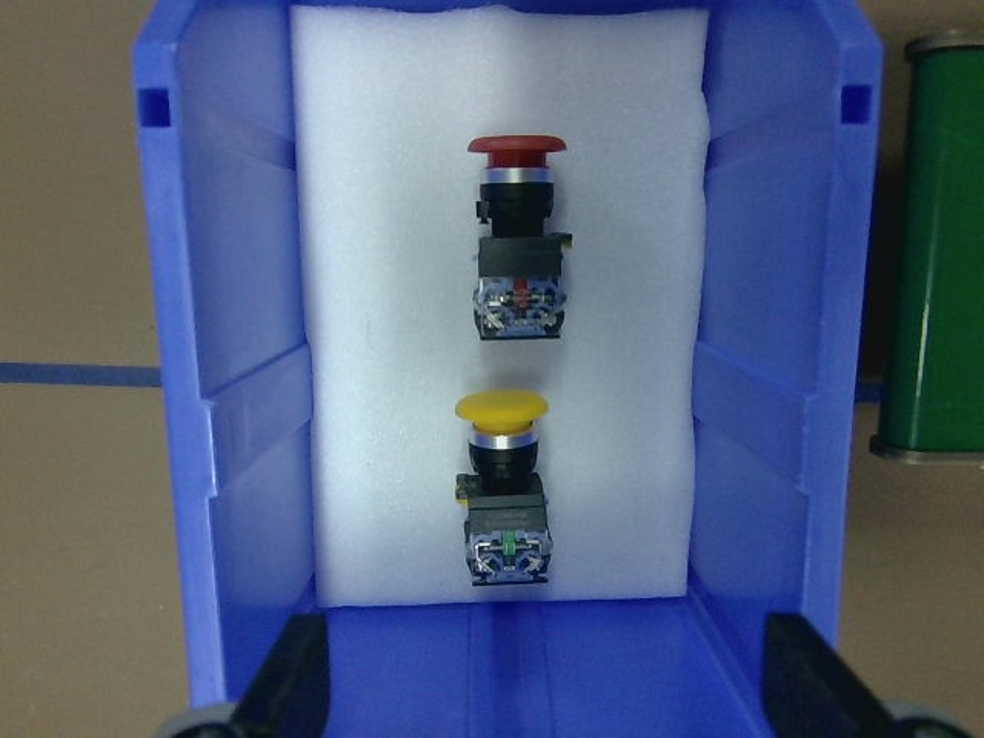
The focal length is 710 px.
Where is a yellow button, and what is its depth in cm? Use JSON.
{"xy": [497, 411], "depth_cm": 28.4}
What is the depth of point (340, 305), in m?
0.306
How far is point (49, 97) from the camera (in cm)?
31.9
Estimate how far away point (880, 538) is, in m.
0.361
